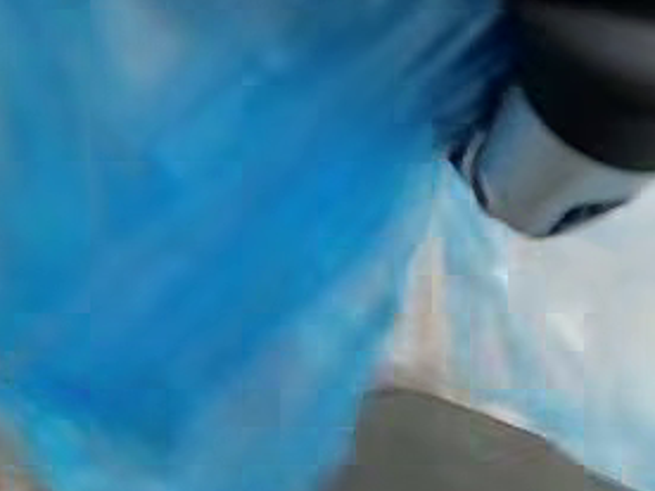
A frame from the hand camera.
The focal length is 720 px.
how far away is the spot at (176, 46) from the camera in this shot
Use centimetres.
10.1 centimetres.
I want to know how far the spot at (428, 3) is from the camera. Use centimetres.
9.0 centimetres.
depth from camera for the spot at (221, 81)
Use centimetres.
10.4 centimetres.
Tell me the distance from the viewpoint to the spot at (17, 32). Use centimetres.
12.5 centimetres.
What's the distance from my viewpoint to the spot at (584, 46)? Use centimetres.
6.2 centimetres.
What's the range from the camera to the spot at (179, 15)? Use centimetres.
9.9 centimetres.
